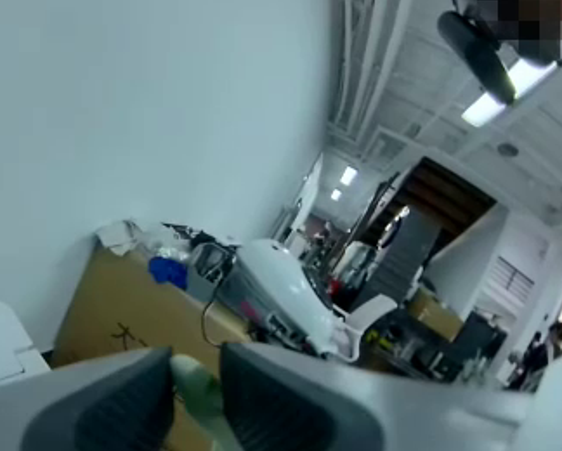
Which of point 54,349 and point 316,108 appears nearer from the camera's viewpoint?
point 54,349

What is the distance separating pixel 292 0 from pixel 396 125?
2473 millimetres

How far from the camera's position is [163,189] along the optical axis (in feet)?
2.909

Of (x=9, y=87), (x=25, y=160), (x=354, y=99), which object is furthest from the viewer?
(x=354, y=99)

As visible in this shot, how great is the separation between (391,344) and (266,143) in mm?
2541

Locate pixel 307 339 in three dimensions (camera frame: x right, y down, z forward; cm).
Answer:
(9.0, 33.0, 76.2)

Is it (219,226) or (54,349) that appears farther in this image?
(219,226)

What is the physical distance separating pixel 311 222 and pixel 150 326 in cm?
443.4

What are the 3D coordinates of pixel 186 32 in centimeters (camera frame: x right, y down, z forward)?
(-22.9, -55.4, 59.9)

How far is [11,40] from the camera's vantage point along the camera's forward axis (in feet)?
0.712

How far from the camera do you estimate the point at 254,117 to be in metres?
1.309

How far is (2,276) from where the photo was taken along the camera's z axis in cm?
38.9

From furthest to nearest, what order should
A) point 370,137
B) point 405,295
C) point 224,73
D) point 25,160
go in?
point 370,137 > point 405,295 > point 224,73 > point 25,160

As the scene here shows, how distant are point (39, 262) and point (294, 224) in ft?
11.343

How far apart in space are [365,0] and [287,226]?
2617 millimetres

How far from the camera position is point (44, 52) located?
28.5 centimetres

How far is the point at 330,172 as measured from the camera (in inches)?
185.50

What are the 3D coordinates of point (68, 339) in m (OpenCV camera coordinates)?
(-0.698, 0.416, 0.656)

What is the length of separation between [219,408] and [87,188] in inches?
26.44

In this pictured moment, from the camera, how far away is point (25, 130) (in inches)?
12.65

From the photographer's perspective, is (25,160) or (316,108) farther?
(316,108)

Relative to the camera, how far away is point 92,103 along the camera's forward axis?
446 millimetres

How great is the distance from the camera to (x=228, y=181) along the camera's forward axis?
1.417m
